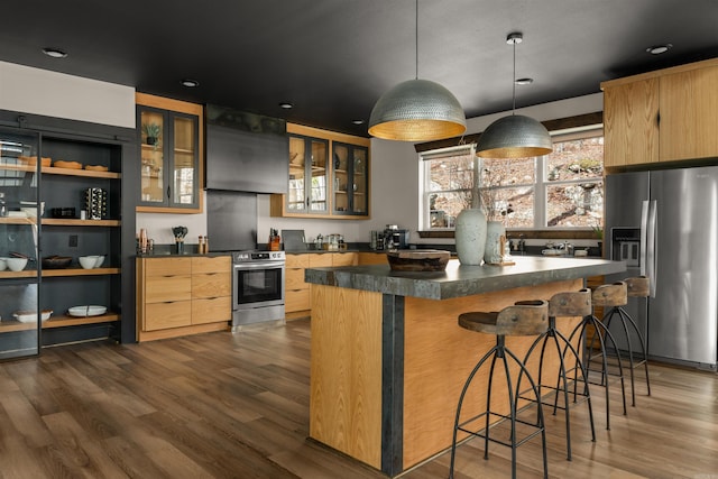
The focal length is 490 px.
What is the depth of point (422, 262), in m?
2.637
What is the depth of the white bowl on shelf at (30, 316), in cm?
448.4
